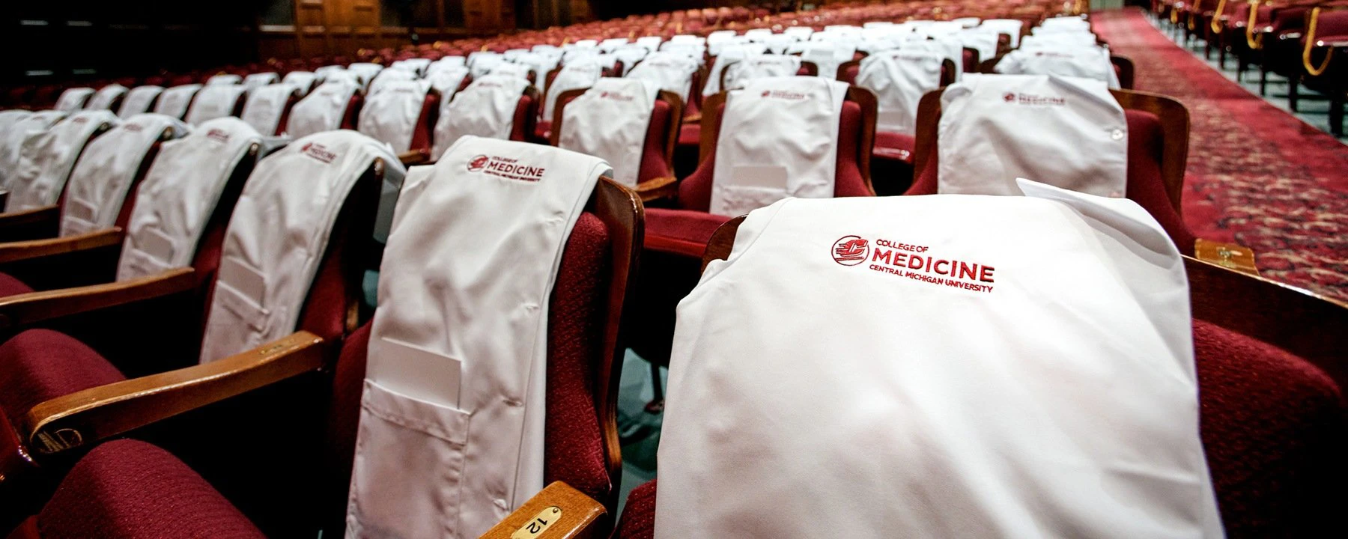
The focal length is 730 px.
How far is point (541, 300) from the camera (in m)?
0.888
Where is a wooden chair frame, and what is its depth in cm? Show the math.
Pixel: (1125, 100)
Endpoints: (918, 127), (1188, 141)
Size in the image = √((1188 - 918)² + (141 - 127)²) = 270 px
Actual size ≈ 47.1 cm
Depth = focal length · actual size / size in the image = 730 · 47.1 / 270 = 127.3 cm
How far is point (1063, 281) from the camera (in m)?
0.591
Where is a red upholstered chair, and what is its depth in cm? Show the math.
Pixel: (1145, 166)
Endpoints: (918, 120), (1253, 252)
Size in the image = √((1253 - 918)² + (252 - 120)²) = 360 px
Actual size ≈ 63.1 cm
Depth = focal length · actual size / size in the image = 730 · 63.1 / 360 = 128.0 cm
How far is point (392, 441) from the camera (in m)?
0.964
